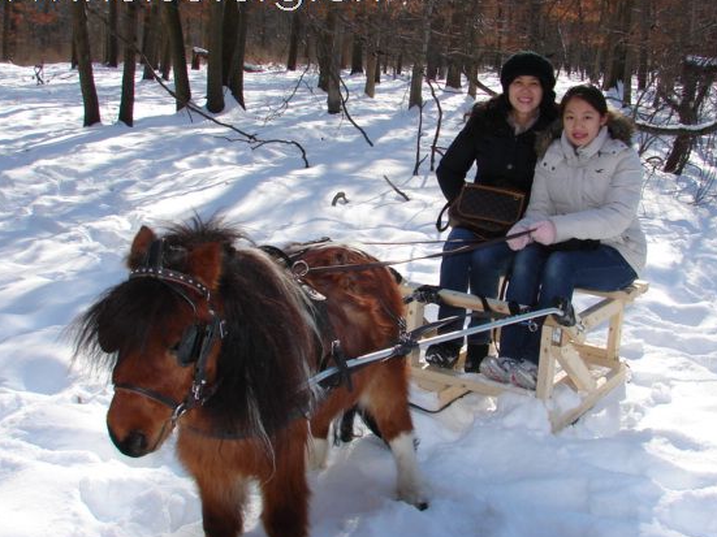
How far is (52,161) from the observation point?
934 cm

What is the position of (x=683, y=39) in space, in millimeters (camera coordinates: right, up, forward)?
(3387, 2385, 7244)

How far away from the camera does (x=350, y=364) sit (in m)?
2.46

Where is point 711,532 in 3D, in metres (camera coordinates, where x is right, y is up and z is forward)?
(1.31, -0.98, 2.61)

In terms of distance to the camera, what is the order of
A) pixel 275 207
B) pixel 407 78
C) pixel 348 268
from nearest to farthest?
pixel 348 268 → pixel 407 78 → pixel 275 207

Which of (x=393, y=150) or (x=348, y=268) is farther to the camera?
(x=393, y=150)

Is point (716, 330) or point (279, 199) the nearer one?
point (716, 330)

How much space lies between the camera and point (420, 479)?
2.96m

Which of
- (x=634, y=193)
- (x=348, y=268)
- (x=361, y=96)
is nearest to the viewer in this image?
(x=348, y=268)

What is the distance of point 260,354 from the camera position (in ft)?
6.55

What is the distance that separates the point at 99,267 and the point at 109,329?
3.99 metres

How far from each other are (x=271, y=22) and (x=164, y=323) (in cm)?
415

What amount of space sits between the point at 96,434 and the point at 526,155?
2.63 m

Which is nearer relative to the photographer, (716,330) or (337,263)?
(337,263)

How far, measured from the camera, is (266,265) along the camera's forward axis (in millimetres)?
2119

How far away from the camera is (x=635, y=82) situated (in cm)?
2684

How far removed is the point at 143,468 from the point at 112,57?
27787 mm

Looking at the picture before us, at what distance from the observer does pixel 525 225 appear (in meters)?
3.56

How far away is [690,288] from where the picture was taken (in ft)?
19.9

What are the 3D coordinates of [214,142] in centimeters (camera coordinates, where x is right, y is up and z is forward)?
(-241, 211, 1150)

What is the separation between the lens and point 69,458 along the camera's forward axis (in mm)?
2999

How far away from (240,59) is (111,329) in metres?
14.2

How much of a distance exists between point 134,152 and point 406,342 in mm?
8680
